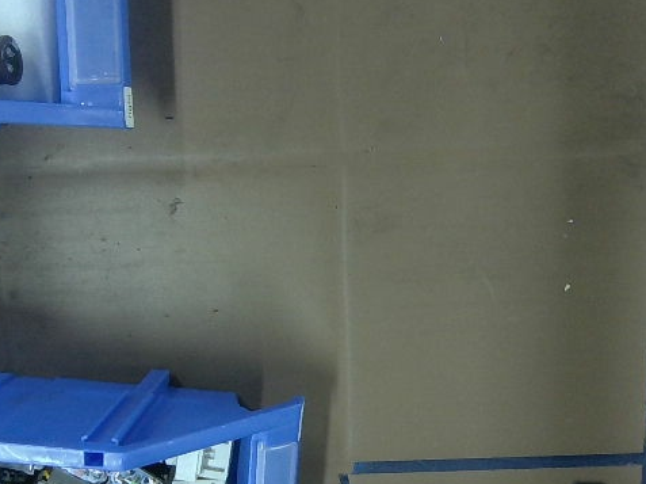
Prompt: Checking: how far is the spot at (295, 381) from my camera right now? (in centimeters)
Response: About 46.8 centimeters.

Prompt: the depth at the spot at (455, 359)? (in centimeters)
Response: About 46.4 centimeters.

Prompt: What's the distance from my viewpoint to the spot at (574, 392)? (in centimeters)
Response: About 46.6 centimeters.

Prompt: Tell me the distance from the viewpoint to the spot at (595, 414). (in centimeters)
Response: About 46.8 centimeters.

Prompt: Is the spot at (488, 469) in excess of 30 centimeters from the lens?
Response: Yes.

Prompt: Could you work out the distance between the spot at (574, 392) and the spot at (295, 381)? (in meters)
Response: About 0.211 meters.

